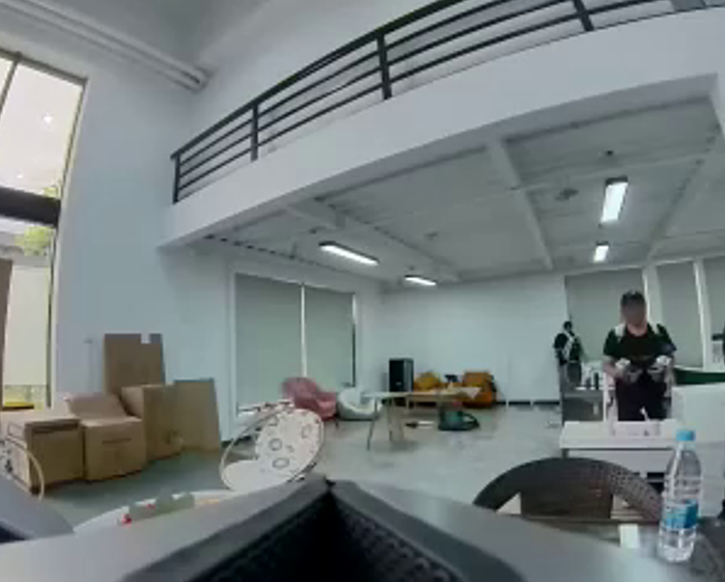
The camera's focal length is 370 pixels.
Operator: distance camera the spot at (555, 244)
Measure in feet.
Robot: About 16.4 feet from the camera.
Operator: How much distance separates the camera from the spot at (611, 149)? Measure in feet.
Robot: Its depth is about 8.6 feet.
Operator: Along the viewing direction, how far away is the spot at (363, 57)? Measure in feet.
Robot: Roughly 8.9 feet.
Operator: Estimate depth: the spot at (565, 30). Measure in feet.
Robot: 6.4 feet or so.
Operator: Report the depth value at the spot at (332, 424). Measure in feet.
Robot: Estimated at 17.5 feet.
